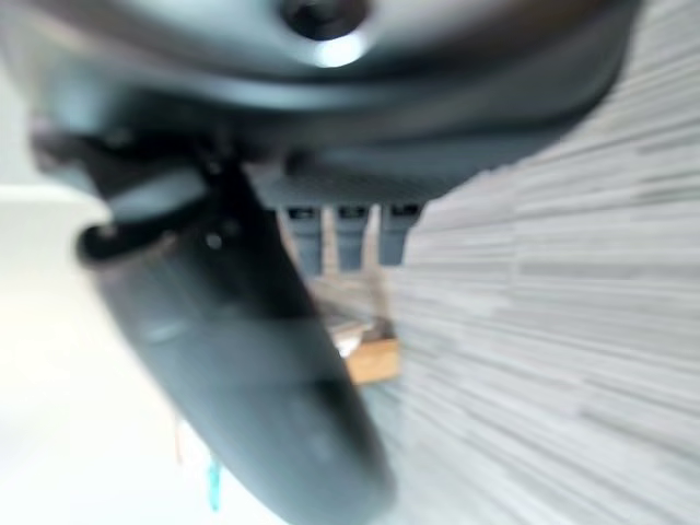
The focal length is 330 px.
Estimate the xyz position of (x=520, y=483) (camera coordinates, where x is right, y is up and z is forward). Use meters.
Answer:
(0.453, -0.554, 0.867)

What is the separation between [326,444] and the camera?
90 millimetres

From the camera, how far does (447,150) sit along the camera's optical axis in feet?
0.227

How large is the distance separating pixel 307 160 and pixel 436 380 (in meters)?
1.197

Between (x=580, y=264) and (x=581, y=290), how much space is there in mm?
56

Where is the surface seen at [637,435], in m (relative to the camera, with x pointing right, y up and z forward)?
(0.556, -0.312, 0.627)

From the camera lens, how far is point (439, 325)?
1.126 meters

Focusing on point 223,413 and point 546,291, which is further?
point 546,291

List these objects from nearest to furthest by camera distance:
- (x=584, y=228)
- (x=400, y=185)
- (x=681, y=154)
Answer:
1. (x=400, y=185)
2. (x=681, y=154)
3. (x=584, y=228)

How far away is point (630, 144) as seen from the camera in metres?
0.599

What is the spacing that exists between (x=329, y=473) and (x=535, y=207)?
85.0 cm

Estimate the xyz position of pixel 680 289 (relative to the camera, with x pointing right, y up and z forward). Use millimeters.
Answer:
(562, -27, 550)

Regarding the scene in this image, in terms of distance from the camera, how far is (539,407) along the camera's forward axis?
80.8 centimetres

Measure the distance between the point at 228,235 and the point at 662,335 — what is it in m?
0.784

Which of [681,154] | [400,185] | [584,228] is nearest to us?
[400,185]

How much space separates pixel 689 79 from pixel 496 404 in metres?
0.807

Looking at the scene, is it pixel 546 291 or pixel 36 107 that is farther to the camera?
pixel 546 291

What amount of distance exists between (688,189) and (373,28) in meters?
0.739

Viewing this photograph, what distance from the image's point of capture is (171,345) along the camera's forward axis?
0.070 meters

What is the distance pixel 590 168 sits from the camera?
2.184 feet

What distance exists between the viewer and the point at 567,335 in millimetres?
735

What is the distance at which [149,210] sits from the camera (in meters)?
0.066

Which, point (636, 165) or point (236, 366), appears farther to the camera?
point (636, 165)
